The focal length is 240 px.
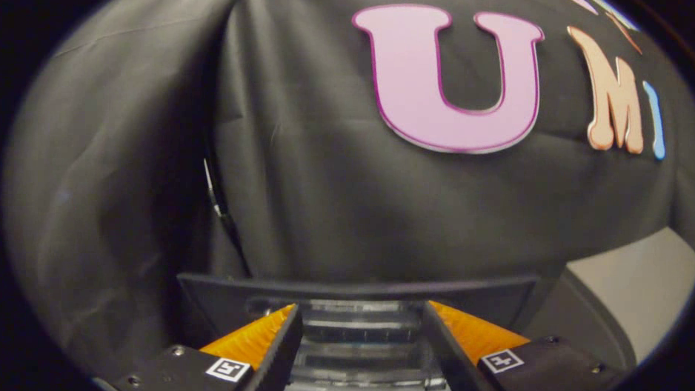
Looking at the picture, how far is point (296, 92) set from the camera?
287 mm

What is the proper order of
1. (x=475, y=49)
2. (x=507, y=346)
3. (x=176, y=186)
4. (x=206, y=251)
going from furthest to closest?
(x=206, y=251) > (x=176, y=186) > (x=475, y=49) > (x=507, y=346)

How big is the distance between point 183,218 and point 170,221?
25mm

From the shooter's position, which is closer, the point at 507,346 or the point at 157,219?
the point at 507,346

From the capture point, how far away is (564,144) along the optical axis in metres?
0.245

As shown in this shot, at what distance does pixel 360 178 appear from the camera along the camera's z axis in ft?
1.062

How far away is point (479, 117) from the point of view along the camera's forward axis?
264 millimetres

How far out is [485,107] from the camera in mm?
256

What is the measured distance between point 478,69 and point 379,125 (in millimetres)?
161

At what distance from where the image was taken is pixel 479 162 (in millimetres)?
292

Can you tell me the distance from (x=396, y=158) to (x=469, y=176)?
0.105m

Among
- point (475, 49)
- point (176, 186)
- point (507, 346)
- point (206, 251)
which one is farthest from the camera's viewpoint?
point (206, 251)

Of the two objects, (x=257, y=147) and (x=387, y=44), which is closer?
(x=387, y=44)

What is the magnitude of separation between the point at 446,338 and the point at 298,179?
0.285 metres

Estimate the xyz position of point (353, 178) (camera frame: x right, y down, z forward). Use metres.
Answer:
(0.008, -0.027, 0.325)

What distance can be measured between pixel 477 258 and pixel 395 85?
1.075 feet

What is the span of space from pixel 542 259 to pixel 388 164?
361 millimetres

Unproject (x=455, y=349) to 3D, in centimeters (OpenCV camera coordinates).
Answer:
(4.4, 7.3, 7.4)

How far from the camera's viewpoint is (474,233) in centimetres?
33.4

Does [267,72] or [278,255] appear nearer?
[267,72]

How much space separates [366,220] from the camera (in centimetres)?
34.7

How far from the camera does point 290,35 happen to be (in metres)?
0.257

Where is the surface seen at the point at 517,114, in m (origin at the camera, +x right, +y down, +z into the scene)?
(0.220, -0.129, 0.247)
